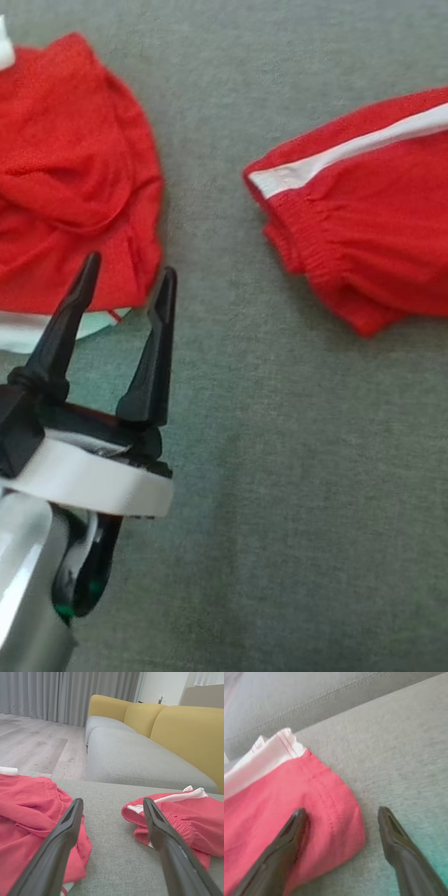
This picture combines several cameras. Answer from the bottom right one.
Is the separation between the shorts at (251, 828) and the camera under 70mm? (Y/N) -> N
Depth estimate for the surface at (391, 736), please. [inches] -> The camera is 5.9in from the surface at (391, 736).
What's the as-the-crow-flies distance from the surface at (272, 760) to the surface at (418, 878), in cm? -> 15.0cm or so.
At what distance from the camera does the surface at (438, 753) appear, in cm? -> About 12.2cm from the camera.
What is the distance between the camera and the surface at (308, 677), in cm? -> Close to 34.6cm.
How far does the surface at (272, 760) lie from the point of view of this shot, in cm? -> That's 16.9cm.
